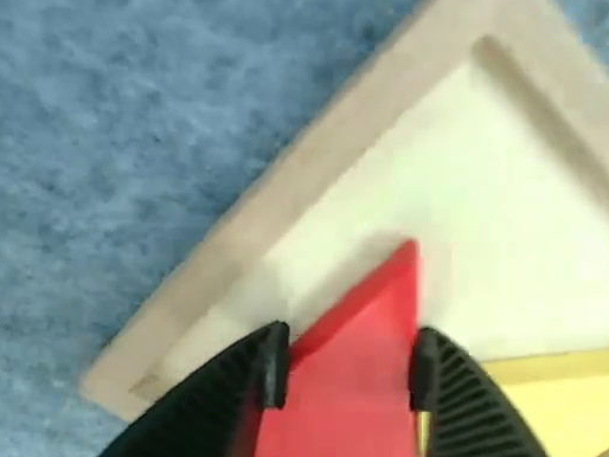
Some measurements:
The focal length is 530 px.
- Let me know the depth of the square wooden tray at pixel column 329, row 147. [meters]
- Roughly 0.085 meters from the viewpoint.
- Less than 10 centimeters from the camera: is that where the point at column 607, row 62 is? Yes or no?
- yes
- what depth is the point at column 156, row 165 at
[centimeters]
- That's 9.1 centimeters.
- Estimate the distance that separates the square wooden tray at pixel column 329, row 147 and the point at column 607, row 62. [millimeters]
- roughly 42 millimeters
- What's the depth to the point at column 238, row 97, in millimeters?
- That's 83 millimeters.
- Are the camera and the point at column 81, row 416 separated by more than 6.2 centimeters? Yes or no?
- yes
